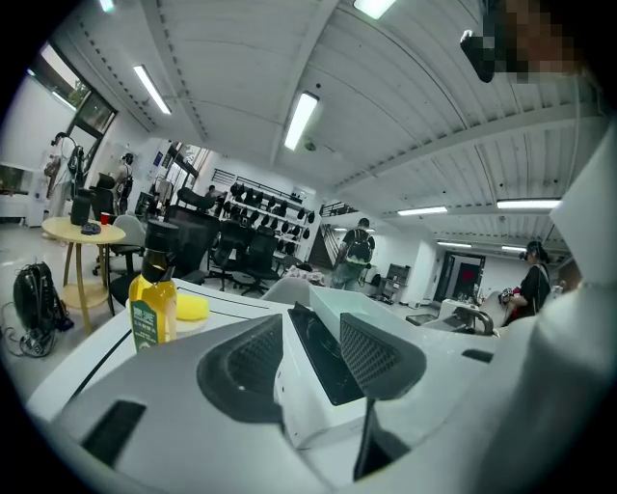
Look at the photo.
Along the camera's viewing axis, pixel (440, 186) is 2.11m out.
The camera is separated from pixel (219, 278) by 2.09m.
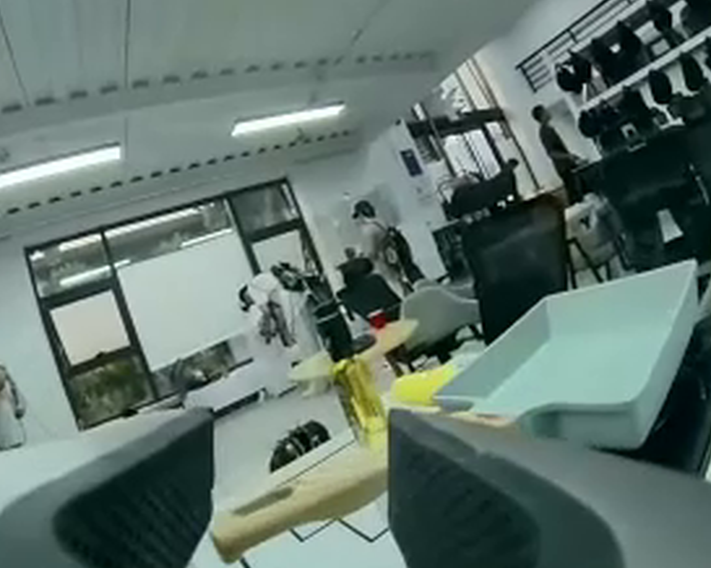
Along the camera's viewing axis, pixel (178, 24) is 1.94m out.
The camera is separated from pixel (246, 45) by 2.46m.
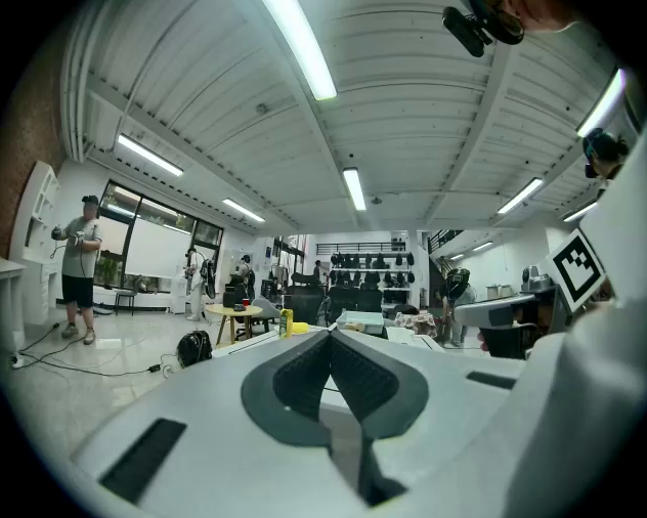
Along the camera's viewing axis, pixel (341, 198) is 2.95m out.
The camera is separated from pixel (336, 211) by 3.68m.
